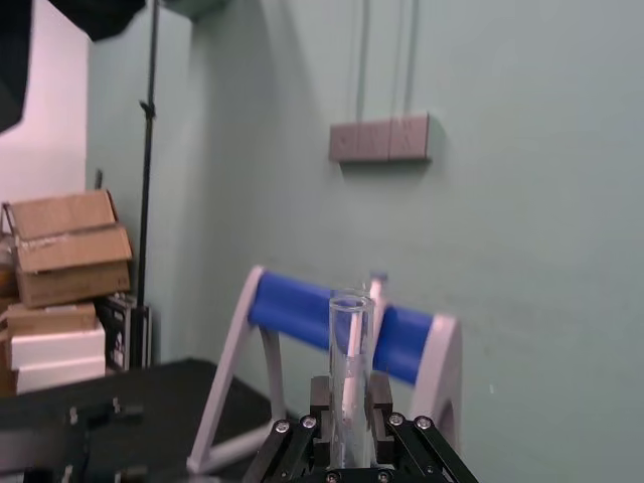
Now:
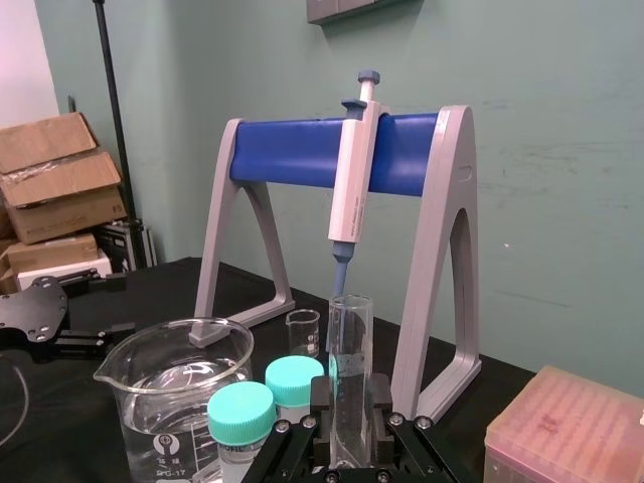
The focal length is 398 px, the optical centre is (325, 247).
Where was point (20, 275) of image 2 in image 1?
[14, 339]
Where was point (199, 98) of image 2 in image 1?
[221, 198]
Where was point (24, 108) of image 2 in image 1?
[54, 174]
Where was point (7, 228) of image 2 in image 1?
[11, 288]
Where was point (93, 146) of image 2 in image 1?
[112, 221]
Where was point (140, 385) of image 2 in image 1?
out of view
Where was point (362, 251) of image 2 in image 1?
hidden
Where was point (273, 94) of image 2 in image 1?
[289, 209]
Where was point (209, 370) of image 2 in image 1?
out of view
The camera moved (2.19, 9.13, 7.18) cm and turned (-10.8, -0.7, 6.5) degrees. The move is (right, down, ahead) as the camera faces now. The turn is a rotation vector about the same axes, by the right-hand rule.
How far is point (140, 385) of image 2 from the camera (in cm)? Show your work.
Match in image 1: out of view, so can't triangulate
Depth ≈ 27.1 cm
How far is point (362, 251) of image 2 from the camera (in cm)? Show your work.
Match in image 1: hidden, so can't triangulate
Depth ≈ 91.1 cm
